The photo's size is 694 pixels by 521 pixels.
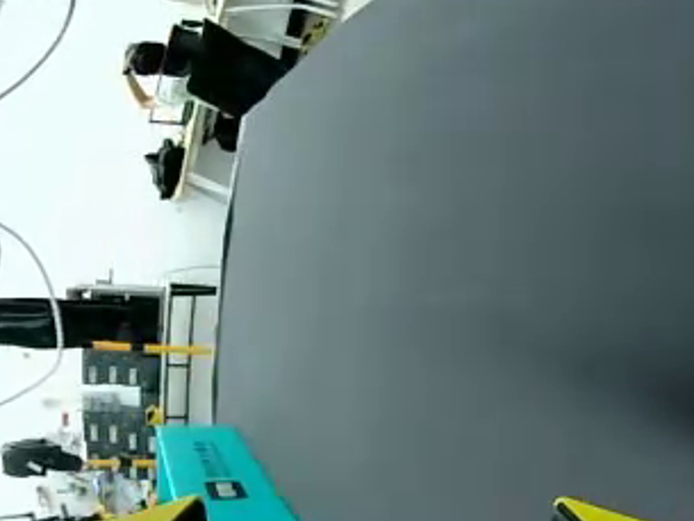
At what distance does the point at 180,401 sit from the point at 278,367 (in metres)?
2.983

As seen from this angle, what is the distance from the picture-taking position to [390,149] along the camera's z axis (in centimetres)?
46.9

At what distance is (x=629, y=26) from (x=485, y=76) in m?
0.133

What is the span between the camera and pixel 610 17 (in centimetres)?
24.3

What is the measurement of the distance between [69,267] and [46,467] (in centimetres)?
130.8

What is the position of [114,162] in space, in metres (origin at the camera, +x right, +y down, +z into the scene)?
(-1.567, -0.700, 2.953)

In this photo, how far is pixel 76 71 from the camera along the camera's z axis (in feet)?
9.264

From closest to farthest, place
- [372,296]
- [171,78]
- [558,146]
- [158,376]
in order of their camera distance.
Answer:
[558,146] < [372,296] < [171,78] < [158,376]

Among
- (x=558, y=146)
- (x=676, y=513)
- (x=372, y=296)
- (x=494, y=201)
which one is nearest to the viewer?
(x=676, y=513)

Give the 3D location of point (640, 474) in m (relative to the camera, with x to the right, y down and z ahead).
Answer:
(0.149, 0.104, 0.192)

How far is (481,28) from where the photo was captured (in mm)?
362

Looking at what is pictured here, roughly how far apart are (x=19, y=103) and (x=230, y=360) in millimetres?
2994

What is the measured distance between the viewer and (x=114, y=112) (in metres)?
2.947

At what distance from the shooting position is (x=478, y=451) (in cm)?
30.2

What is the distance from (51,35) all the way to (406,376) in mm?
3659

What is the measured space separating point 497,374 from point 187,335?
3158 millimetres

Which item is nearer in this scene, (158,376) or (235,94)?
(235,94)

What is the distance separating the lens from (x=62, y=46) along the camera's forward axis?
9.084 feet

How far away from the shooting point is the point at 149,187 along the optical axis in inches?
120.12

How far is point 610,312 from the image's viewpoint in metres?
0.230

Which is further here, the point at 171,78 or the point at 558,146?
the point at 171,78

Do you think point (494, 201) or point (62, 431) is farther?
point (62, 431)

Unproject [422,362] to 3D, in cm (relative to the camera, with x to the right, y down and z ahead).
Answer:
(6.0, 8.2, 37.8)
